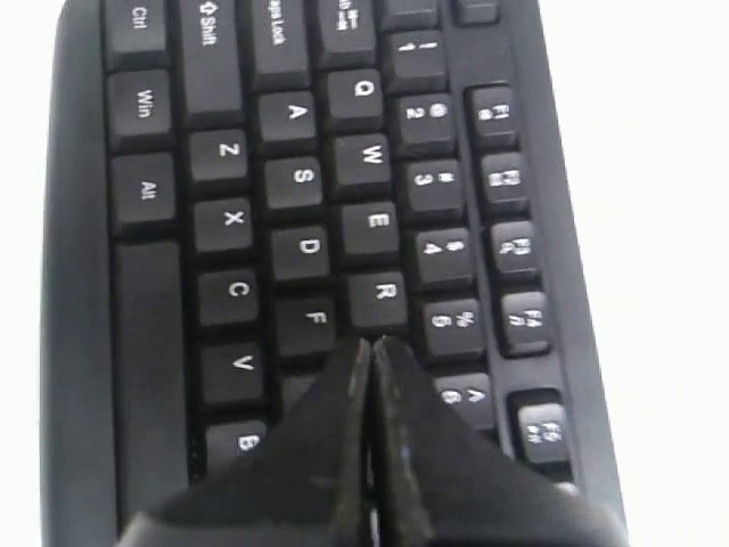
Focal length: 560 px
Relative to the camera, the keyboard @ (302, 244) sits at a depth of 0.147 m.
From the viewpoint of this photo, pixel (144, 451) is 0.137 m away.
For pixel (319, 396) versus pixel (647, 492), the deeper object is pixel (647, 492).
The distance from the camera to pixel (394, 422) is 0.081 m.
In camera coordinates, pixel (268, 396) has a depth of 0.141 m.
Measured point to point, pixel (394, 422) and the keyboard @ (302, 244) are 0.074 m apart.
Along the camera's viewing axis, pixel (213, 296) is 0.143 m out.
